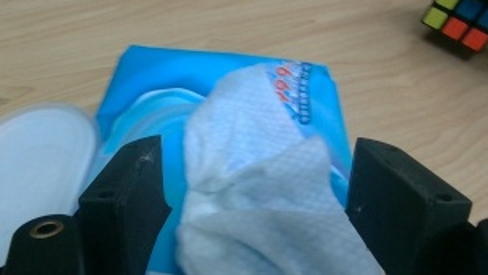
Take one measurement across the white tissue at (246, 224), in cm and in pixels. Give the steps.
Actual size ≈ 6.2 cm
Endpoints: (179, 242), (337, 200)
Size in the image = sqrt((337 - 179)^2 + (242 - 200)^2) = 163 px
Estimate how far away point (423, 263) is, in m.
0.073
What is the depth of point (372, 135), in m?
0.244
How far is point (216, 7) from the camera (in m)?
0.327
